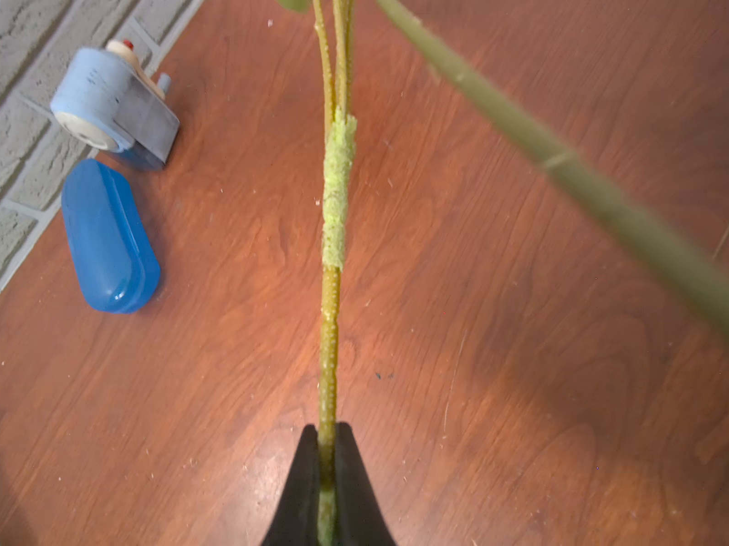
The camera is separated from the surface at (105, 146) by 9.8 in.
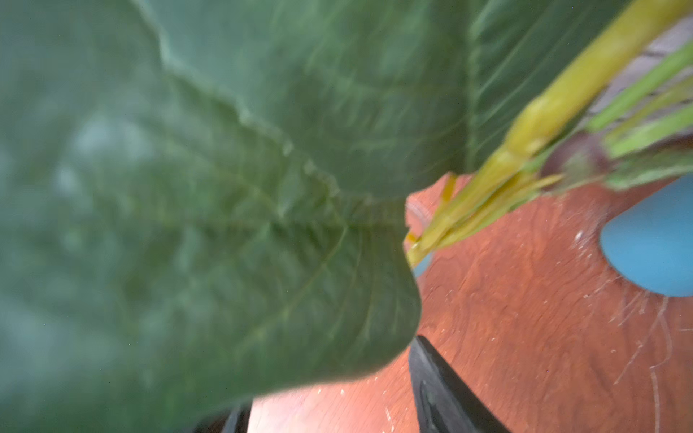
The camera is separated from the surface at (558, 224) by 13.8 in.
